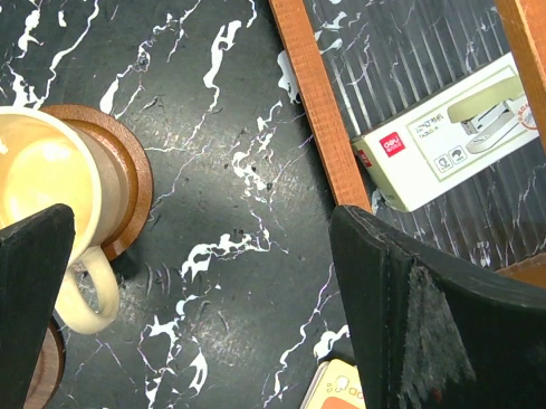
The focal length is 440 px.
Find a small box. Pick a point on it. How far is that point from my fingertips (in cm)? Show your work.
Where the fingertips would meet: at (201, 212), depth ≈ 14.9 cm
Small box: at (453, 133), depth ≈ 27.2 cm
Forward = object depth - fingertip depth = 27.2 - 14.9 = 12.3 cm
Right of the fingertips ≈ 15.0 cm
Down from the fingertips ≈ -3.5 cm
Distance = sqrt(forward^2 + right^2 + down^2) = sqrt(12.3^2 + 15.0^2 + (-3.5)^2) = 19.7 cm
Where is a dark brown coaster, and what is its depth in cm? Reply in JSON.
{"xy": [94, 122], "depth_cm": 28.8}
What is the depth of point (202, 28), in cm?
30.8
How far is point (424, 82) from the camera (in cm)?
31.6
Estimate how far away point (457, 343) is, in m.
0.073
